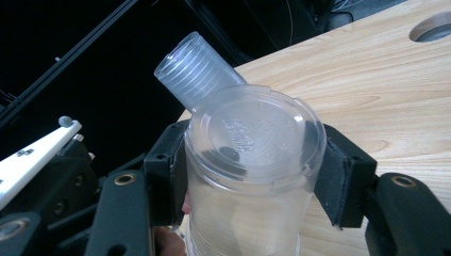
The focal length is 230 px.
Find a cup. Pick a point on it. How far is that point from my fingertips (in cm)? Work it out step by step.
Where the fingertips would meet: at (243, 141), depth ≈ 11.2 cm
Cup: at (255, 133), depth ≈ 9.0 cm
Forward = object depth - fingertip depth = 9.0 - 11.2 = -2.2 cm
Right of the fingertips ≈ 0.3 cm
Down from the fingertips ≈ -0.4 cm
Total distance = sqrt(forward^2 + right^2 + down^2) = sqrt((-2.2)^2 + 0.3^2 + (-0.4)^2) = 2.3 cm
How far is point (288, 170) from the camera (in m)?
0.08
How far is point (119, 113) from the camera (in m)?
1.07
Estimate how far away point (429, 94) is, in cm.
22.1
